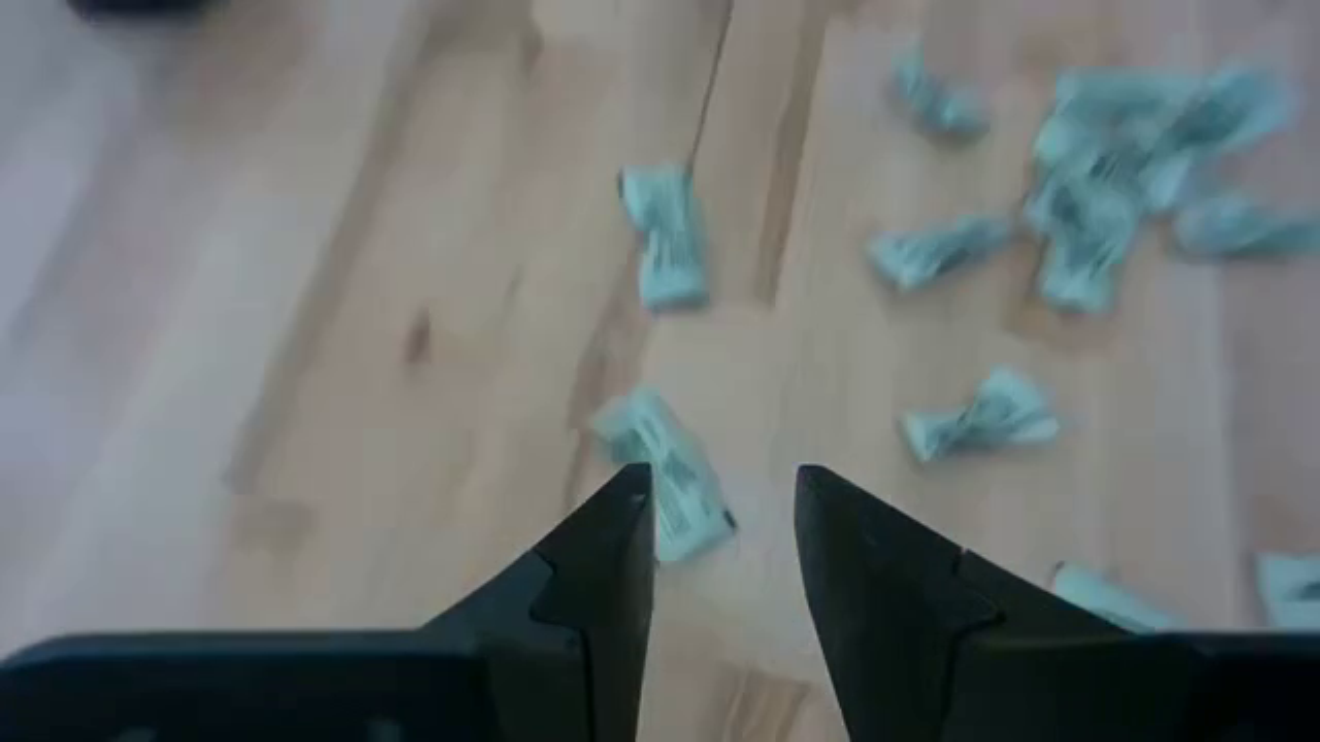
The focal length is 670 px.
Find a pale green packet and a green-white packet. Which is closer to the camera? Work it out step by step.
Pale green packet: at (640, 429), depth: about 23.7 cm
Green-white packet: at (656, 194), depth: about 26.9 cm
Depths: 23.7 < 26.9
Answer: pale green packet
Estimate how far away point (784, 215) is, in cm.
27.2
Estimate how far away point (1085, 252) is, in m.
0.267
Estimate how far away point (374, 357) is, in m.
0.244
